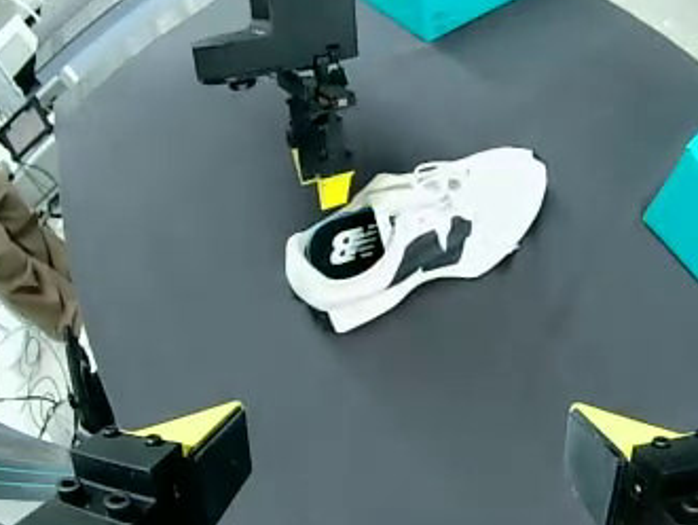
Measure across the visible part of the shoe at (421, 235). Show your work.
Actual size ≈ 11.2 cm
Edges: (395, 174), (439, 278)
Apparent size = √((439 − 395)² + (278 − 174)²) = 113 px
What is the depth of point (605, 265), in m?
0.451
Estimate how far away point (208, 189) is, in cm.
56.5
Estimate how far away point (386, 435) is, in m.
0.412
